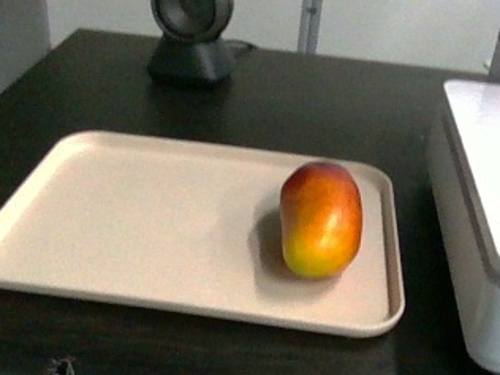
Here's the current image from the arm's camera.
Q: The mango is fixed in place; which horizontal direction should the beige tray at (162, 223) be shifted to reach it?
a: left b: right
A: b
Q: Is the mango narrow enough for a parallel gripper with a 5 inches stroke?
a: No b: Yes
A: b
